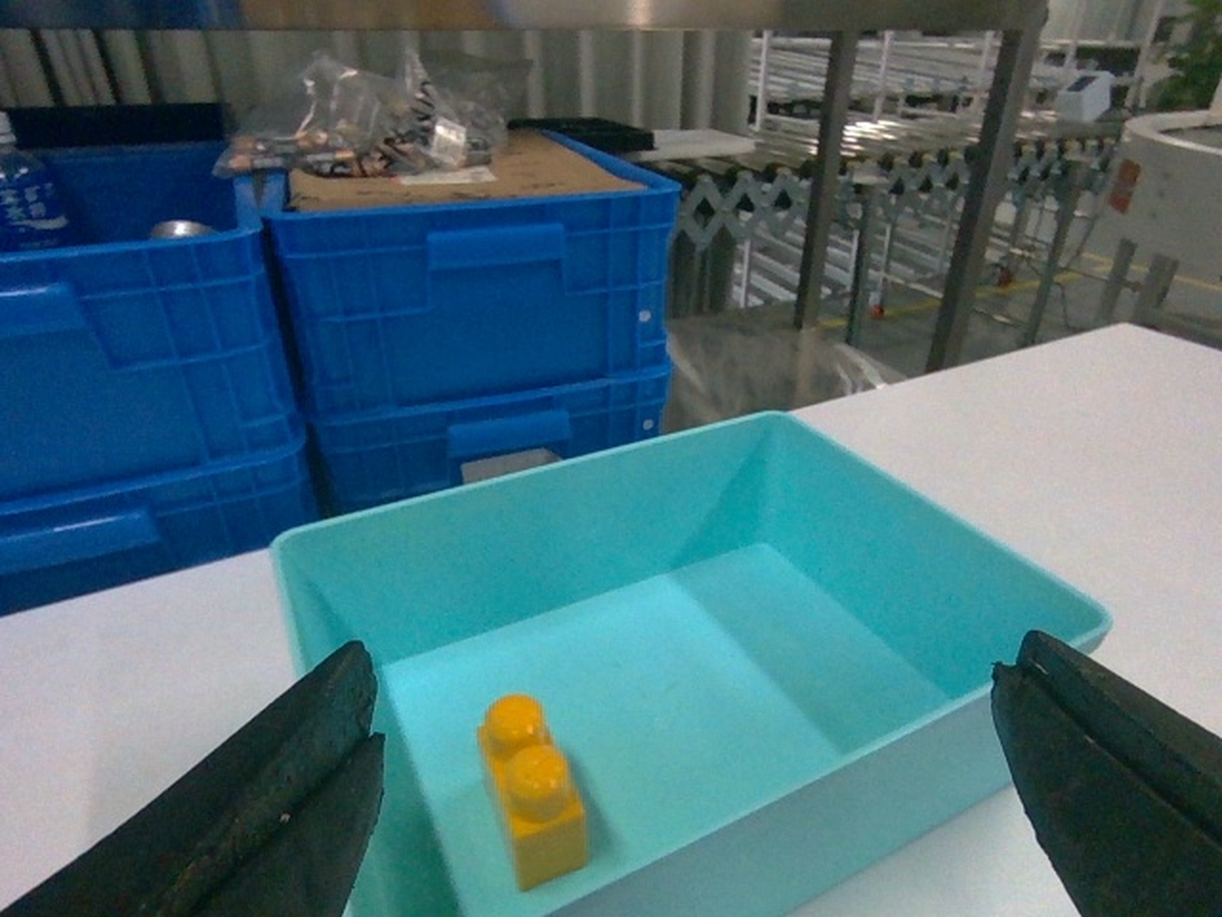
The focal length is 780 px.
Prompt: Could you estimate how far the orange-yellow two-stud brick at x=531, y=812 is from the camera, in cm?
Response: 30.0 centimeters

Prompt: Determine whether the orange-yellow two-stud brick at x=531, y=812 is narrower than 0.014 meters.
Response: No

